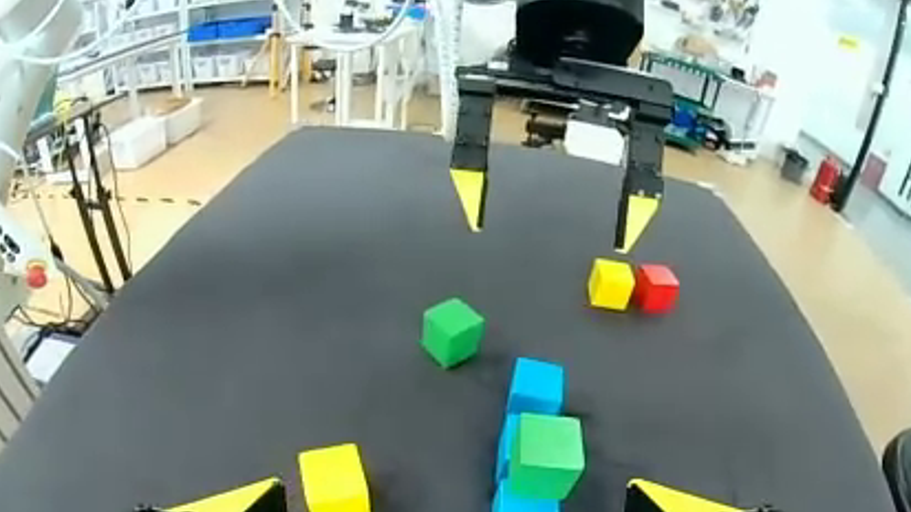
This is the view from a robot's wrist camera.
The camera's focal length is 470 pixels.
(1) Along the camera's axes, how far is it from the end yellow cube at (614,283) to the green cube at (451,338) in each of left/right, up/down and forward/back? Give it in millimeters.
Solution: Left: 132 mm, down: 43 mm, back: 77 mm
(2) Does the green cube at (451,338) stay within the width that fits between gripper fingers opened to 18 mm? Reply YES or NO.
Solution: NO
